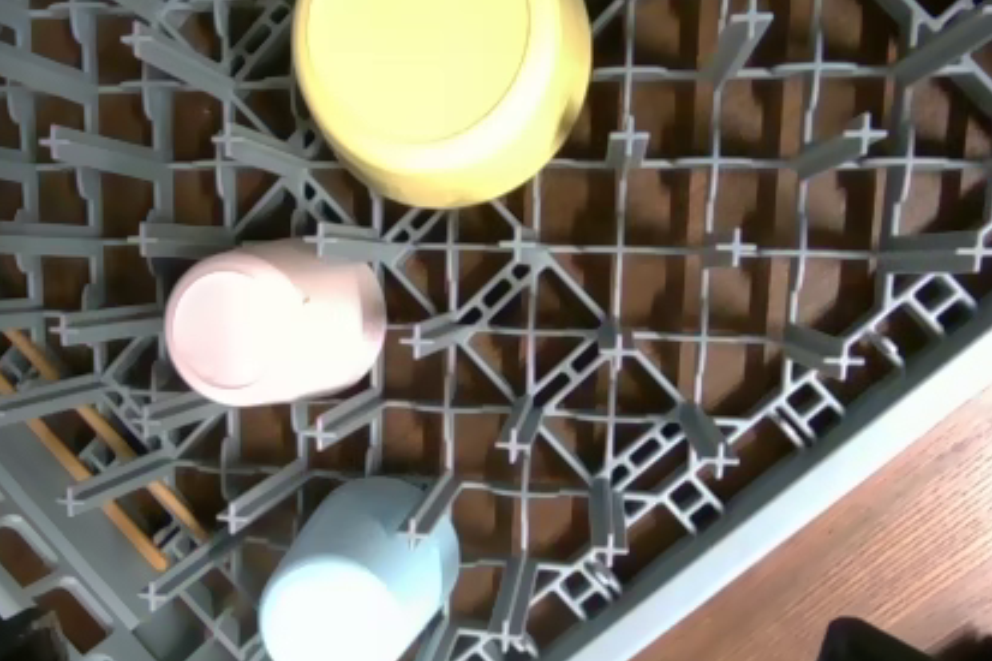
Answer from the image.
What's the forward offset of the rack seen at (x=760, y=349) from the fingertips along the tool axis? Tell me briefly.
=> 25.4 cm forward.
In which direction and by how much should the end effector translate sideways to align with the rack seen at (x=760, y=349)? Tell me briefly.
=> Maybe 14.4 cm to the right.
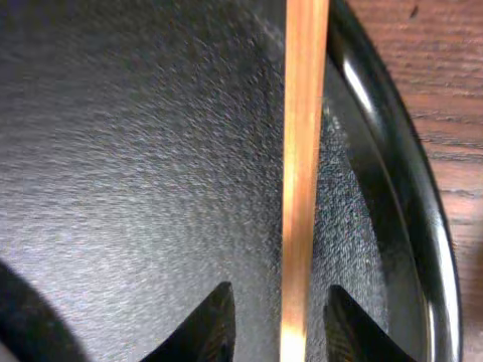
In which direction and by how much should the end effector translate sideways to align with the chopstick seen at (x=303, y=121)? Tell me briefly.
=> Maybe 0.6 cm to the right.
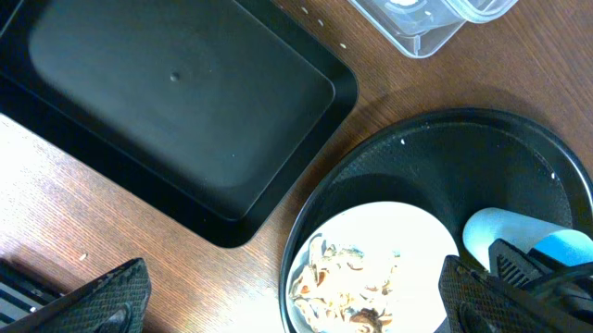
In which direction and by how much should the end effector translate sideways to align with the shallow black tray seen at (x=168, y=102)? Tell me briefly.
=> Maybe 11.6 cm to the left.
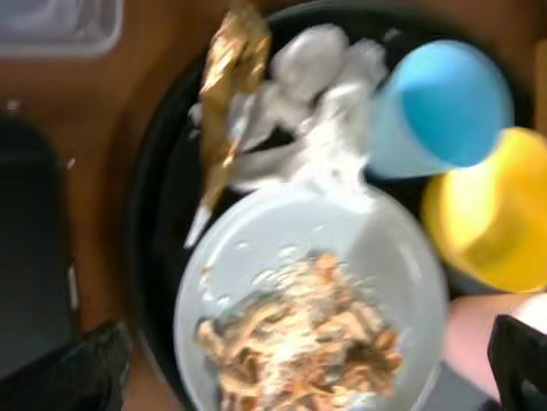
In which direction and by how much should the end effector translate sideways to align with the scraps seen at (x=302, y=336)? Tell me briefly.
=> Maybe 0.7 cm to the left.
